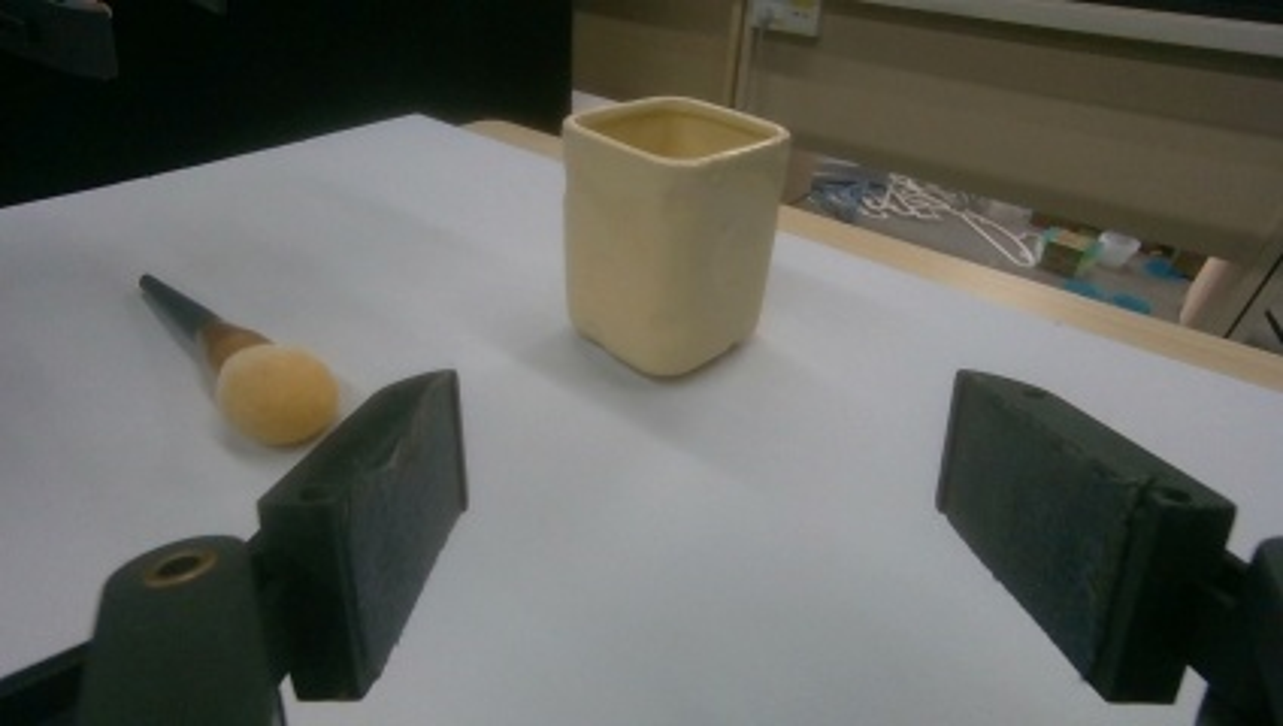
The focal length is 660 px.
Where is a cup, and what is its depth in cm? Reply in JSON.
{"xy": [676, 192], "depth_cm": 25.9}
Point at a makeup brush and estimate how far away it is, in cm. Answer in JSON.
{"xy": [273, 382], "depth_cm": 26.4}
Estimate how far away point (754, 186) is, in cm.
28.1
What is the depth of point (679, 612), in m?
0.219
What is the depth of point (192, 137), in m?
0.975
